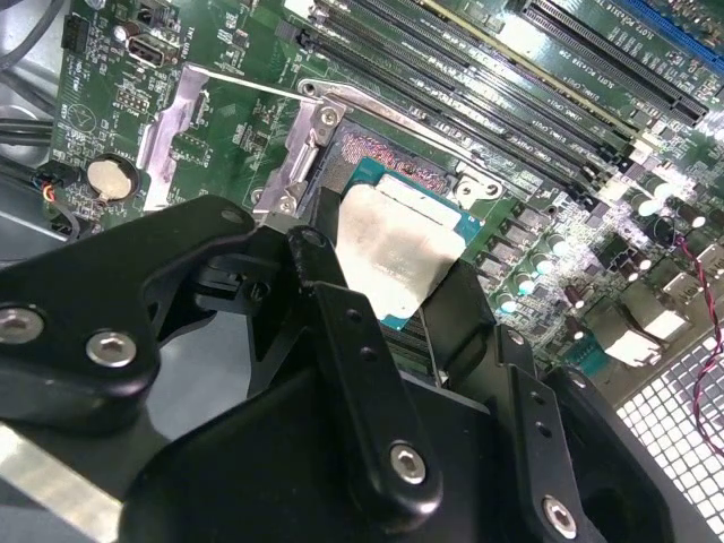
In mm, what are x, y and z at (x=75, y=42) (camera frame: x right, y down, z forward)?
(-116, -92, 180)

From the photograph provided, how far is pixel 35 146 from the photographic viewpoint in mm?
221

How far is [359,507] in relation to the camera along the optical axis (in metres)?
0.062

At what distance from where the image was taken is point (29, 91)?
8.15 inches

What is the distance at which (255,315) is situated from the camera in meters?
0.111

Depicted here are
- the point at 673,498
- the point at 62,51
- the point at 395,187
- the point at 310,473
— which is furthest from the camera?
the point at 62,51

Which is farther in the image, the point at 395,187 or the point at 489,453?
the point at 395,187

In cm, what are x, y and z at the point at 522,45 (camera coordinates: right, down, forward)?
(6.4, -8.8, 17.7)

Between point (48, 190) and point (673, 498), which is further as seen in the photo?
point (48, 190)

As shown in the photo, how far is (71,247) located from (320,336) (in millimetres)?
46

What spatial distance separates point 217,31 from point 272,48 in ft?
0.073

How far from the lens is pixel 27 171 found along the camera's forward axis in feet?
0.749

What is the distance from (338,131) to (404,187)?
6.7 cm

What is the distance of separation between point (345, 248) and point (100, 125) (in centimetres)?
13.6

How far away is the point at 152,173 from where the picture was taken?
158 mm

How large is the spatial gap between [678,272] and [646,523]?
0.562 ft

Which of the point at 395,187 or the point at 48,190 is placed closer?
the point at 395,187

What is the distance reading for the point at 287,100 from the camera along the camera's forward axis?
0.630 feet

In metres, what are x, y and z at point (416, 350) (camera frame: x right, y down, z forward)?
(0.033, 0.048, 0.263)

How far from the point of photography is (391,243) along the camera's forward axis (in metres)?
0.149

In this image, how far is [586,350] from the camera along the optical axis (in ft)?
0.843

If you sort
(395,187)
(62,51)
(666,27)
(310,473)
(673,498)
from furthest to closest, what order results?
(62,51), (666,27), (395,187), (673,498), (310,473)

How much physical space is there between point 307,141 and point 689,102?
15.8cm
